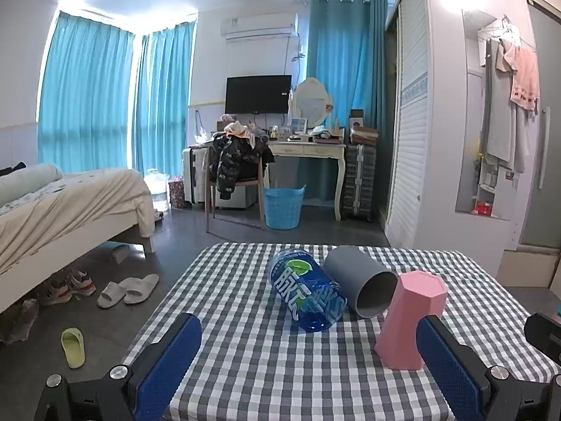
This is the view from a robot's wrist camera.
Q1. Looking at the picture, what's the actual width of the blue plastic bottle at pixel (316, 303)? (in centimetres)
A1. 5.9 cm

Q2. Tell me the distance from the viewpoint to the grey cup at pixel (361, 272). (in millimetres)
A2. 329 mm

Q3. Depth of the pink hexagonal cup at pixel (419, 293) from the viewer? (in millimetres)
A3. 226 mm

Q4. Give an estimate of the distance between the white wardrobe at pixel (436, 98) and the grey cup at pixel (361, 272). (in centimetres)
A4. 115.1 cm

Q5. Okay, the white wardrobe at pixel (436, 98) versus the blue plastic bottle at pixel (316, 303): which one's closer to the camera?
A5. The blue plastic bottle

